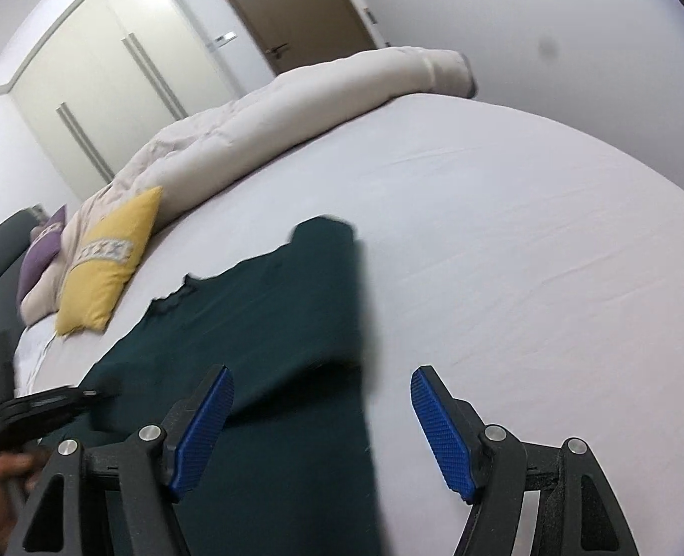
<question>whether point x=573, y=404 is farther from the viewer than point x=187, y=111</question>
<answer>No.</answer>
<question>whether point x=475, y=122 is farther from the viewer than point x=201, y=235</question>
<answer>No.</answer>
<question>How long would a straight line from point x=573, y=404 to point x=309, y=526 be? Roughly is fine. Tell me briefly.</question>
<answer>Looks like 17 cm.</answer>
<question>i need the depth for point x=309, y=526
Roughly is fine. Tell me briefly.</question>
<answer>Depth: 13 cm.</answer>
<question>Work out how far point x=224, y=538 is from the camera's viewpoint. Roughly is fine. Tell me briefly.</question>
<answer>Estimated at 14 cm.</answer>
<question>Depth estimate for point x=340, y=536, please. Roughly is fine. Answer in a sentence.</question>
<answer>The camera is 13 cm from point x=340, y=536.</answer>
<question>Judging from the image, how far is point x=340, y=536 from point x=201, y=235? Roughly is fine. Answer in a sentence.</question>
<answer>I'd say 60 cm.</answer>
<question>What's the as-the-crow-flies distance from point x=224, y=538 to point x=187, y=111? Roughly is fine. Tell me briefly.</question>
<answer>Approximately 230 cm.</answer>
